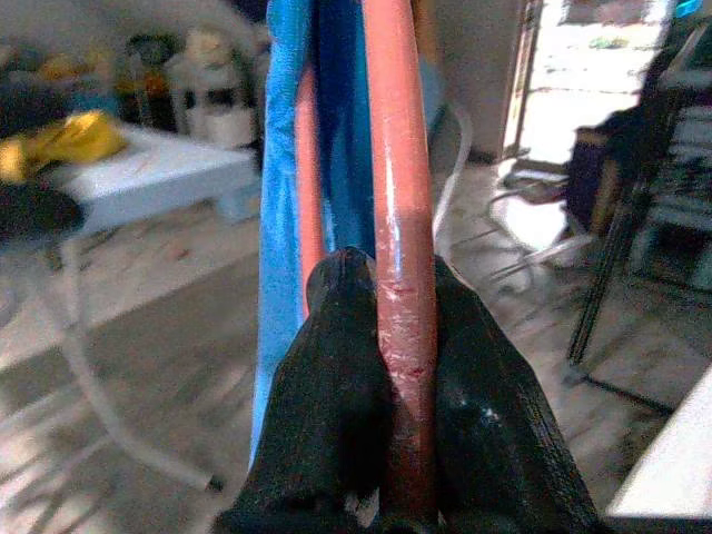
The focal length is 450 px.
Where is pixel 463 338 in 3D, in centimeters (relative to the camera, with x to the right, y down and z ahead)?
(1.5, 1.1, 6.5)

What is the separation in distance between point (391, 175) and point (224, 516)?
0.051 m

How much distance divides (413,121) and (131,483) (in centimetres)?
108.9

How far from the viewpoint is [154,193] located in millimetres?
560

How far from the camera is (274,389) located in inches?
2.37

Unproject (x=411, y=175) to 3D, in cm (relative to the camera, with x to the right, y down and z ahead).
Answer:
(0.8, -1.3, 6.7)

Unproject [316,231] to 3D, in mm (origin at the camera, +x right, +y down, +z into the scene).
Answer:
(-11, -7, 122)

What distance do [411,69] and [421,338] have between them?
4.2 centimetres

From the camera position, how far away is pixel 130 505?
34.84 inches

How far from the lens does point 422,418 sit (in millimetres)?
62

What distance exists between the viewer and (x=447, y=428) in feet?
0.194

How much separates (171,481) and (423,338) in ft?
3.433

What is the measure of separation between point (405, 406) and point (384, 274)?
0.062 ft

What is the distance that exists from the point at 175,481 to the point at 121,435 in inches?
5.80

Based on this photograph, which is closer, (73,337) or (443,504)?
(443,504)

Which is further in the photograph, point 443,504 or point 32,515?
point 32,515

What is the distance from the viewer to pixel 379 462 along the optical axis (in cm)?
6.1

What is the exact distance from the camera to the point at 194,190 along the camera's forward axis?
607 mm

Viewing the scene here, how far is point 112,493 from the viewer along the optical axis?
90.6 centimetres

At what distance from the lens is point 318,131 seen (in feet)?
0.426

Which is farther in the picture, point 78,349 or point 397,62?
point 78,349
